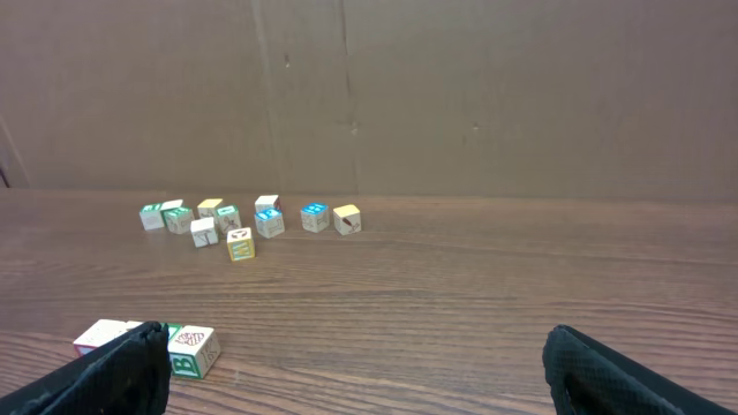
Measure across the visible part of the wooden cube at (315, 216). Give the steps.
Real size ≈ 4.2 cm
Endpoints: (315, 203), (315, 232)
Size in the image = 232 - 203 = 29 px
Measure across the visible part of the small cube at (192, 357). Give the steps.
Real size ≈ 4.1 cm
Endpoints: (190, 377), (196, 327)
Size in the image = sqrt((196 - 190)^2 + (377 - 327)^2) = 50 px
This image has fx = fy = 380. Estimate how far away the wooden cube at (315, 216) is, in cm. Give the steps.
Depth = focal length * real size / size in the image = 380 * 4.2 / 29 = 55.0 cm
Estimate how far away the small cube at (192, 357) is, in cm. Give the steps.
Depth = focal length * real size / size in the image = 380 * 4.1 / 50 = 31.2 cm
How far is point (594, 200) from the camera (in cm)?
56.9
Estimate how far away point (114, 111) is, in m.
0.72
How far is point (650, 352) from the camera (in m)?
0.31
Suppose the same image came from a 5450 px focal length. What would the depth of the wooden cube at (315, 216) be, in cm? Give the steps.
Depth = focal length * real size / size in the image = 5450 * 4.2 / 29 = 789.3 cm
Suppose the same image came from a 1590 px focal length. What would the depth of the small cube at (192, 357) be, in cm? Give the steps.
Depth = focal length * real size / size in the image = 1590 * 4.1 / 50 = 130.4 cm
